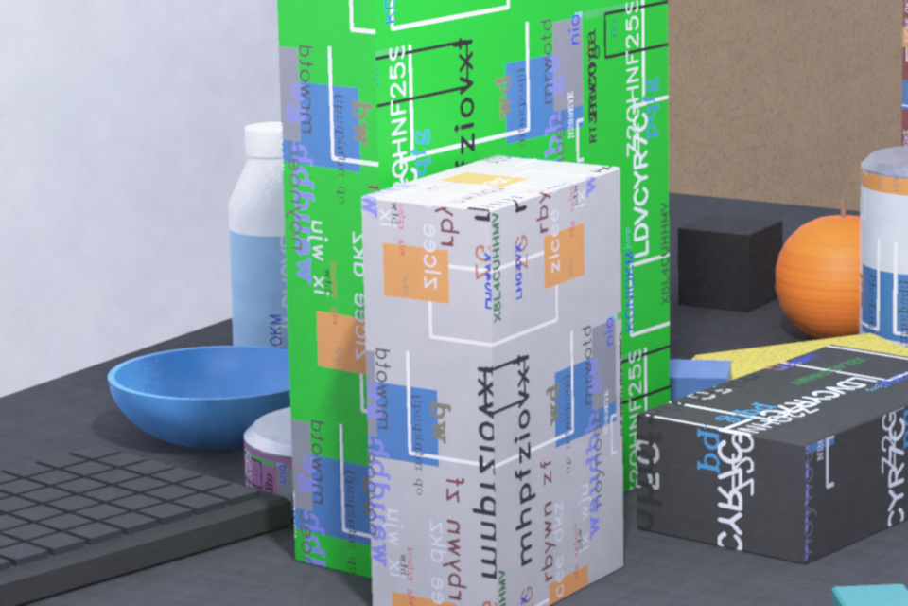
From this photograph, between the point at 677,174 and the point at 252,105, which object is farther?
the point at 677,174

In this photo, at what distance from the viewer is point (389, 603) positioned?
4.133 ft

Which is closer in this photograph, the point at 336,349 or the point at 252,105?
the point at 336,349

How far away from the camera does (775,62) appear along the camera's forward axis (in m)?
3.490

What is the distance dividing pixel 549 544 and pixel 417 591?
2.18 inches

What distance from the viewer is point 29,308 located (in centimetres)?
178.3

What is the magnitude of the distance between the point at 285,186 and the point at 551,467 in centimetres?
15.9

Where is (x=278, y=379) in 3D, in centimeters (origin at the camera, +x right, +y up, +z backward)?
(-8.5, -3.7, -155.4)

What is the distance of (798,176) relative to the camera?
3569 mm

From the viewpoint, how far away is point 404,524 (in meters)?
1.248

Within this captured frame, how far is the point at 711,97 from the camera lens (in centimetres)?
337.3

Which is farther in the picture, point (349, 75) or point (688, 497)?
point (688, 497)

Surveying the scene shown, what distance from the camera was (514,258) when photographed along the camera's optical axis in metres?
1.214

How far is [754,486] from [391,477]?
0.542ft

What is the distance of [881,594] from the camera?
1.214 m

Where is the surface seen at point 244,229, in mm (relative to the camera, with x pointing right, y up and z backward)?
(-106, 37, -1611)

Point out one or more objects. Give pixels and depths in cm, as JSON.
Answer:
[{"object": "box", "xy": [494, 383], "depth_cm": 121.2}]

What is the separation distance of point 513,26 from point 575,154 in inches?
2.84
